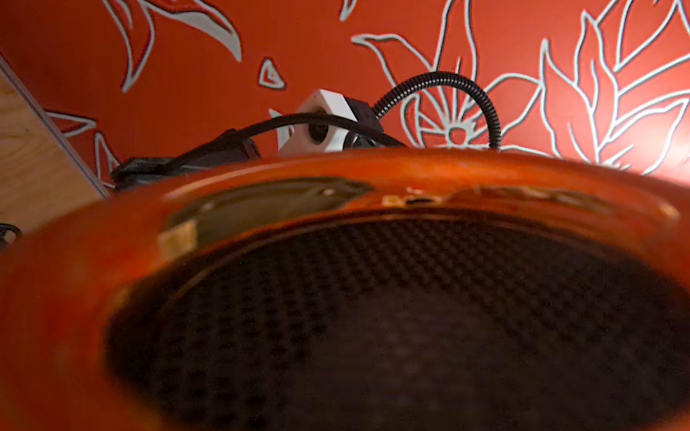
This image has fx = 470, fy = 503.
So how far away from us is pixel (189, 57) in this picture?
Roughly 0.685 meters.
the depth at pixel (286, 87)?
Close to 0.689 meters.
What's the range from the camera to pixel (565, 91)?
0.661 meters or so.
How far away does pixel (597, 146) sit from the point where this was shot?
Roughly 0.686 meters.
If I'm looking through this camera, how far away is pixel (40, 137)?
Around 0.626 meters.
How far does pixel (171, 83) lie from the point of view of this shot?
It's about 0.698 meters away.
